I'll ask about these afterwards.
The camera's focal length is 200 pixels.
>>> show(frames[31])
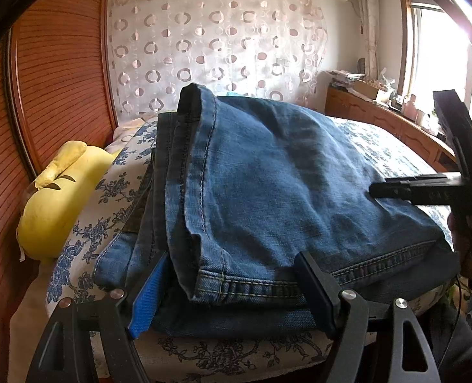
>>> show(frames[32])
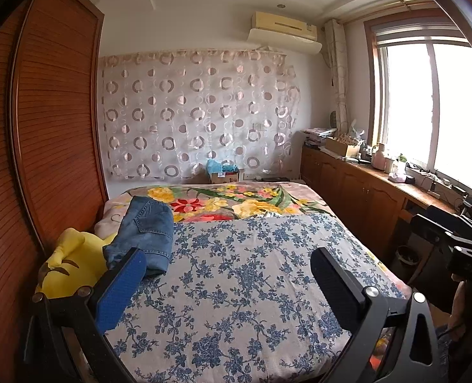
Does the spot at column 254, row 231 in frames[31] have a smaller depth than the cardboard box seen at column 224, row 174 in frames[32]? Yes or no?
yes

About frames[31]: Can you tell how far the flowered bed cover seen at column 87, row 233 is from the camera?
14.4 cm

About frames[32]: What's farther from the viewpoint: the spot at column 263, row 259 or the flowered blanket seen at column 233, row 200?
the flowered blanket seen at column 233, row 200

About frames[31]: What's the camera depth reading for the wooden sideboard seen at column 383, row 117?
124.2 cm

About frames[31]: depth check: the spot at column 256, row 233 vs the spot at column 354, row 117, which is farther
the spot at column 354, row 117

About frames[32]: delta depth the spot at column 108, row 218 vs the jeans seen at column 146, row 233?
43.8 cm

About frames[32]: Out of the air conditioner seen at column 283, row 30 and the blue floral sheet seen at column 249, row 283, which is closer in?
the blue floral sheet

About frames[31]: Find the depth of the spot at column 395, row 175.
24.9 cm

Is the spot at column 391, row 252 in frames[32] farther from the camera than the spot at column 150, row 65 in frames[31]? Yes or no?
no

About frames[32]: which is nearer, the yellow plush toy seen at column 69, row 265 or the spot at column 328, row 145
the yellow plush toy seen at column 69, row 265

